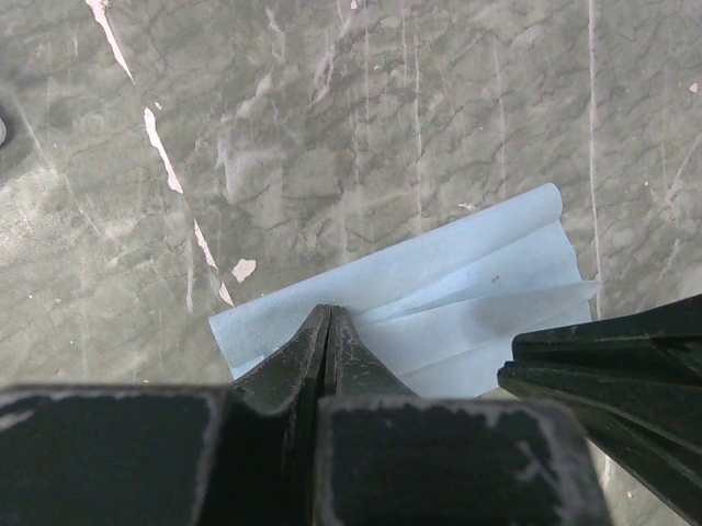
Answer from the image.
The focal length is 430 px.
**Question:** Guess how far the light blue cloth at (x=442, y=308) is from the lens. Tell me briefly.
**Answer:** 15.8 cm from the camera.

